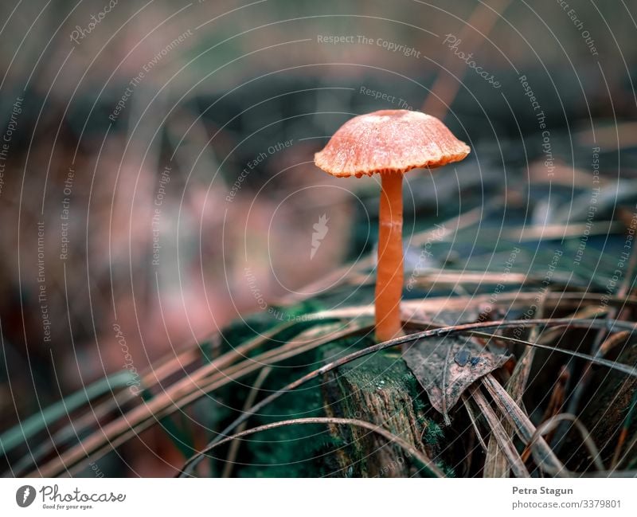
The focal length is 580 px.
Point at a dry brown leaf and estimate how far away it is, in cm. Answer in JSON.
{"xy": [449, 367], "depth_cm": 9.4}
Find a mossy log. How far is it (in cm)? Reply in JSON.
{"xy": [384, 409], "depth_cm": 9.3}
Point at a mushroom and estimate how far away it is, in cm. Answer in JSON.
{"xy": [390, 160], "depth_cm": 8.7}
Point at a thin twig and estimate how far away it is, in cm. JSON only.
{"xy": [324, 419], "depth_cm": 9.4}
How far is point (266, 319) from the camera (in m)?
0.122
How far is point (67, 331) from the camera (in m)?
0.143
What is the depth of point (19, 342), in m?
0.138
